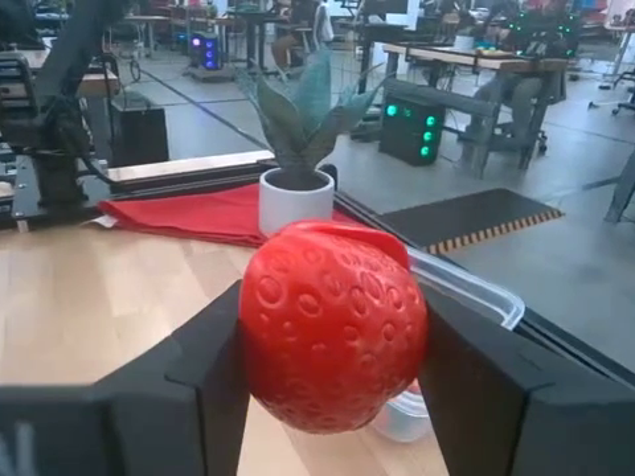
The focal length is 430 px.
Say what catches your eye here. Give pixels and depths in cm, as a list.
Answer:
- strawberry (330, 324): 8.1 cm

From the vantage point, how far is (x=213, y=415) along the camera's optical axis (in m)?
0.065

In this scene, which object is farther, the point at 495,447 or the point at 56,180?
the point at 56,180

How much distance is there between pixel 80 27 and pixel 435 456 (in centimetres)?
66.8

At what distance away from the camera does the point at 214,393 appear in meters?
0.065

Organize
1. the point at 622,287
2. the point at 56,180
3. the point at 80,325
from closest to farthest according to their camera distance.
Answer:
the point at 80,325, the point at 56,180, the point at 622,287

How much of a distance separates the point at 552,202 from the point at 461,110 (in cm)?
91.9

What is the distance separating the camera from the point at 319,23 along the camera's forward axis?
14.767 ft

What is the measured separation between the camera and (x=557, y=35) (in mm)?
3161

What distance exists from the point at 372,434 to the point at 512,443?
284 millimetres

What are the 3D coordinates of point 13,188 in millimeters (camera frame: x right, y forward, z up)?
(-471, 633, 77)

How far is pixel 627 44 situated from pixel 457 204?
12.105ft

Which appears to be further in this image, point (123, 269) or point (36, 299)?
point (123, 269)

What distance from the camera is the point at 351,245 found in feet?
0.290

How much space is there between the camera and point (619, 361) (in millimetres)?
1615

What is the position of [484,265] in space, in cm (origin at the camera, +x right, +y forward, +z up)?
(82.9, 219.5, -13.4)

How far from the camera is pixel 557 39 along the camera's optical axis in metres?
3.158

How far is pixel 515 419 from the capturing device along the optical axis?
0.208 ft
